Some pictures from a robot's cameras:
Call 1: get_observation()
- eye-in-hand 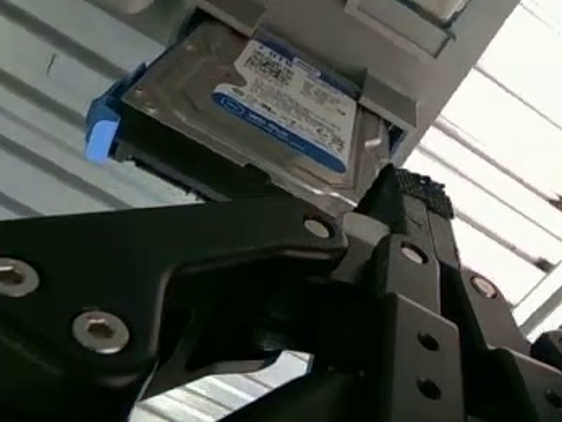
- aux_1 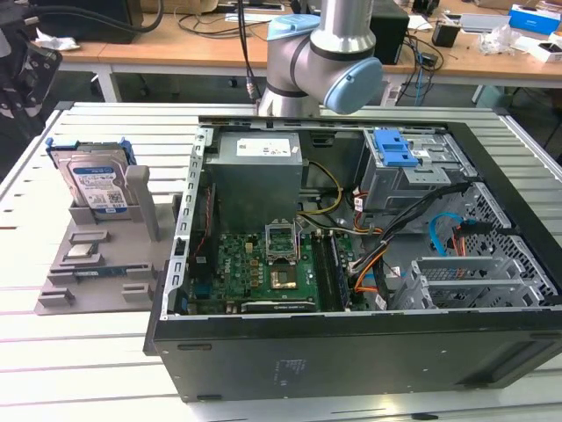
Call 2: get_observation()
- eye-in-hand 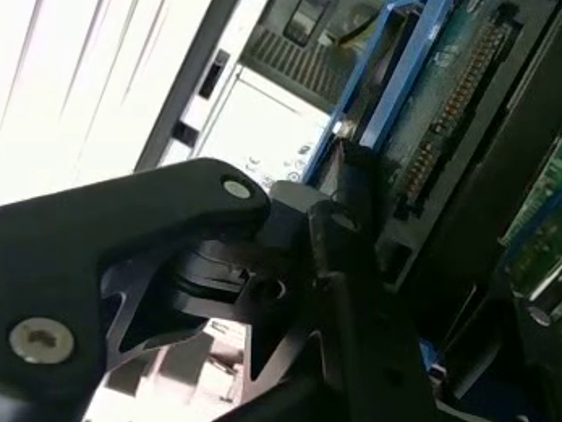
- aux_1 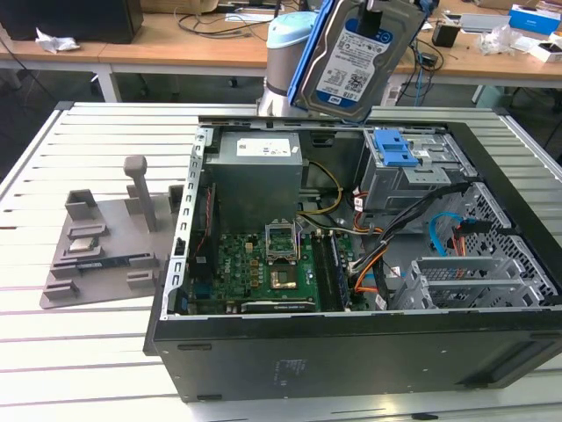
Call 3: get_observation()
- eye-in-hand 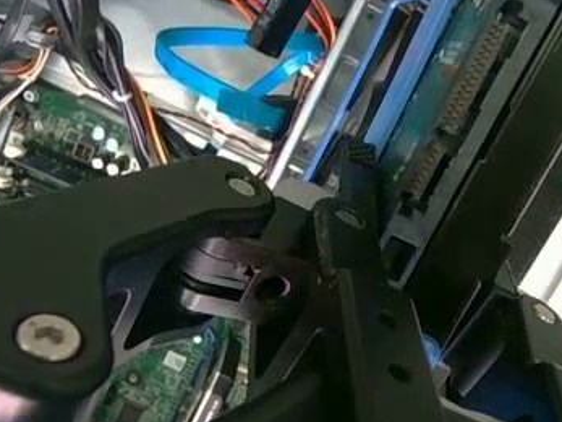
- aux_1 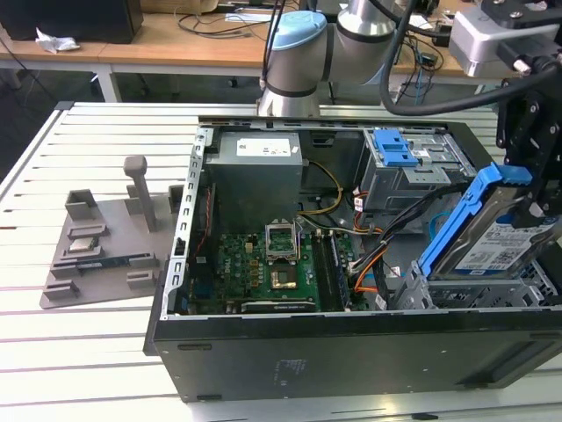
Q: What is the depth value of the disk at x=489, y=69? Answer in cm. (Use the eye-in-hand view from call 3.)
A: 11.8 centimeters.
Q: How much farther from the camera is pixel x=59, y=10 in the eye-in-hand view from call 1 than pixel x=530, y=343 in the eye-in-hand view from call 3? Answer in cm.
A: 26.3 centimeters.
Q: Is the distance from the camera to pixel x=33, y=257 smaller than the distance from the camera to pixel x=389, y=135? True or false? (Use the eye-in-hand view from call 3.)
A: True.
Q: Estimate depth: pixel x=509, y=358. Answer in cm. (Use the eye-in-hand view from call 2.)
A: 10.9 centimeters.
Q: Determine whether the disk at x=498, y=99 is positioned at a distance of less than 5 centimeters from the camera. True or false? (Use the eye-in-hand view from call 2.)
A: False.
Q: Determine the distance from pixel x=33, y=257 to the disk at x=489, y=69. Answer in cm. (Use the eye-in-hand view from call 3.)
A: 8.4 centimeters.
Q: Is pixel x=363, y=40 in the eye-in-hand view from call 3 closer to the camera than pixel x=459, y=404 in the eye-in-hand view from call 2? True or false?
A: False.
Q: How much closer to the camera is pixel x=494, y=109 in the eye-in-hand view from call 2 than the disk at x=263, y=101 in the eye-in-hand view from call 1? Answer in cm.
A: 15.7 centimeters.
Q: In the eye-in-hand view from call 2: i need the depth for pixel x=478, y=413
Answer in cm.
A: 10.8 centimeters.
